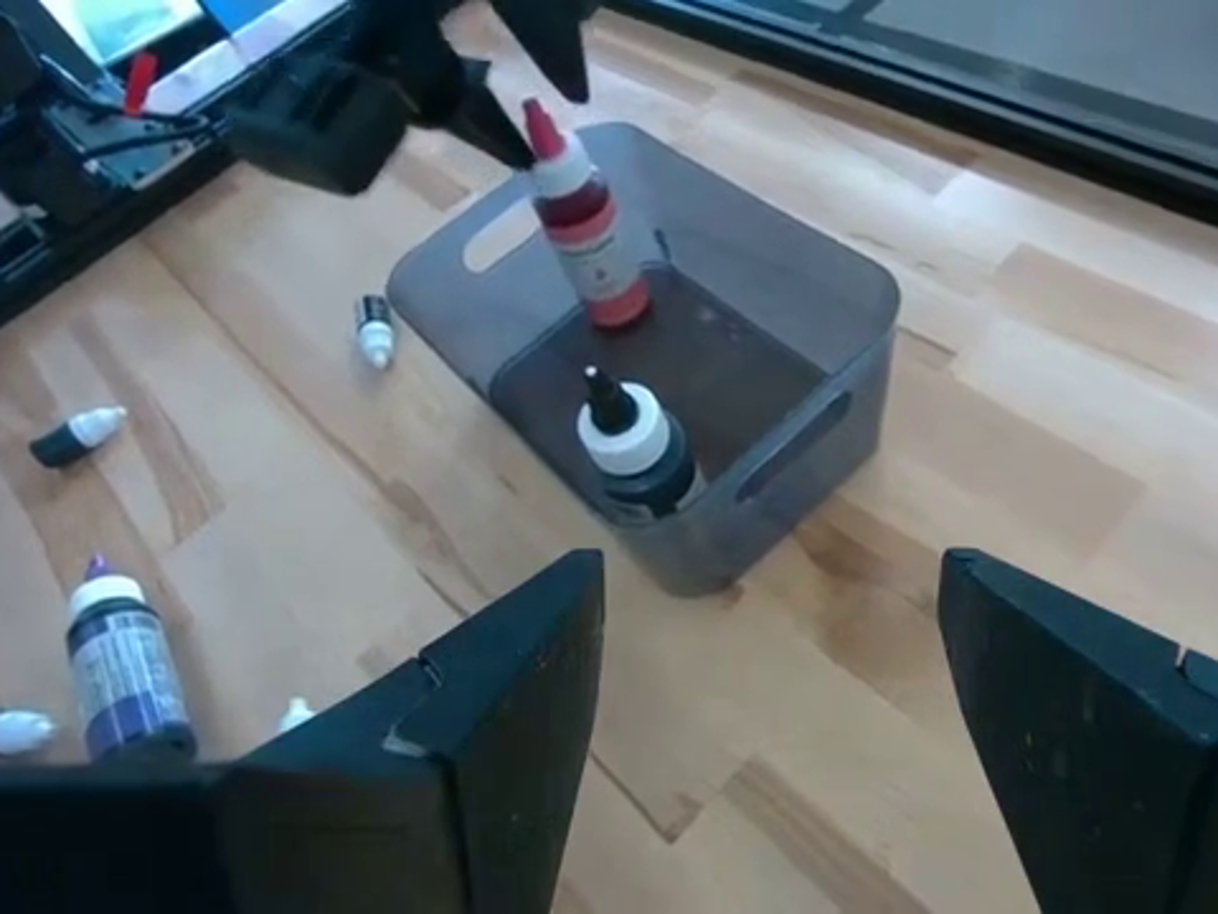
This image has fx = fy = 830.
(1) How wide does the red bottle located at column 577, row 211 measure (cm)? A rough figure will do. Spell it out.
Solution: Three centimetres.
(2) What is the true length of the red bottle located at column 577, row 211, not its size in pixels (cm)? A rough figure will do. Spell it out.
Solution: Twelve centimetres.
